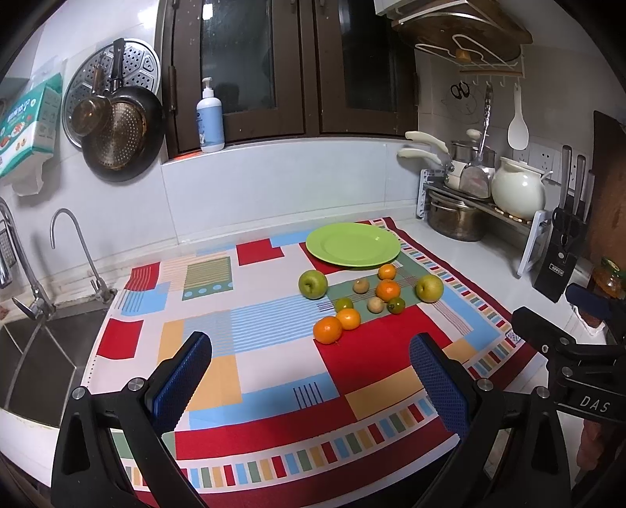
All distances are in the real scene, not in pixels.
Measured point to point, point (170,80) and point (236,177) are 33 centimeters apart.
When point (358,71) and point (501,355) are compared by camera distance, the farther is point (358,71).
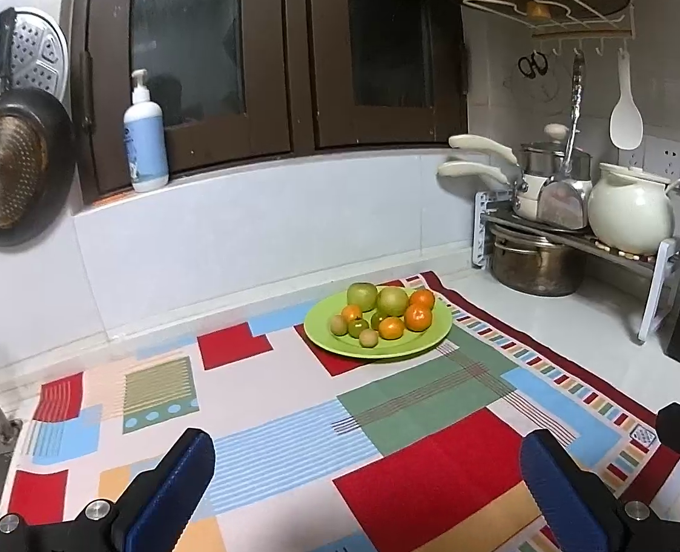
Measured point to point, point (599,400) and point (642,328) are 18 centimeters apart.
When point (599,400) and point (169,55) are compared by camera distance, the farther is point (169,55).
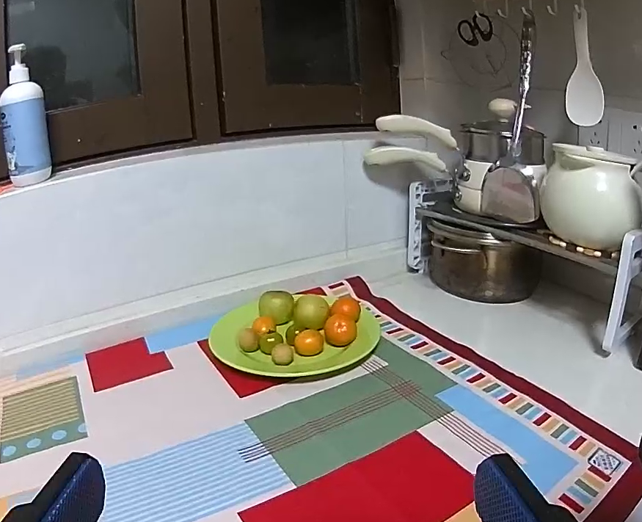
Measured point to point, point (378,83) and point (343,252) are 33 centimeters apart.
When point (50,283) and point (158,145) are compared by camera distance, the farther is point (158,145).
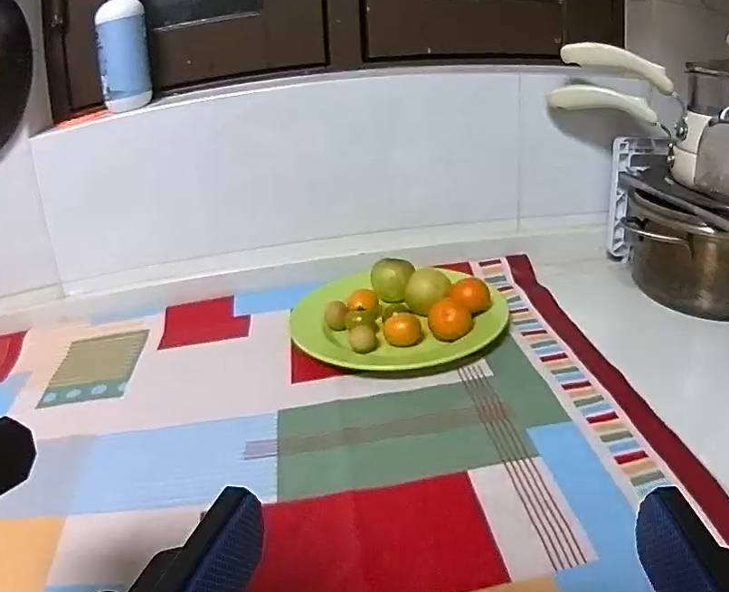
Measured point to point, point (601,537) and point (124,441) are 38 centimeters apart.
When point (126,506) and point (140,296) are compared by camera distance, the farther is point (140,296).
